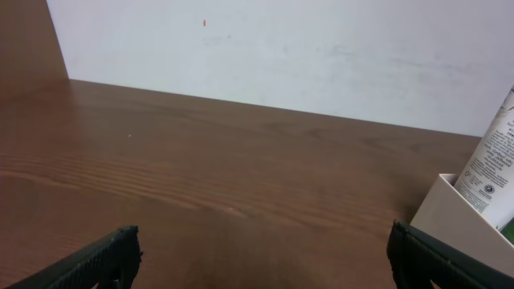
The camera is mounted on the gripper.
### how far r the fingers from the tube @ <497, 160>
24.9 cm.

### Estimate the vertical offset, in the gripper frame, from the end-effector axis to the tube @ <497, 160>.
4.0 cm down.

